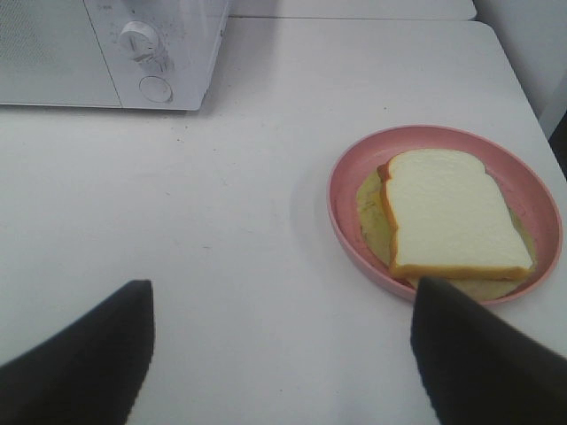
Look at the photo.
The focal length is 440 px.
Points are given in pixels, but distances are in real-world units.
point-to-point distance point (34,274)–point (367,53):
0.487 m
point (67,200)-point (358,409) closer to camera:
point (358,409)
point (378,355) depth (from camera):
0.344 m
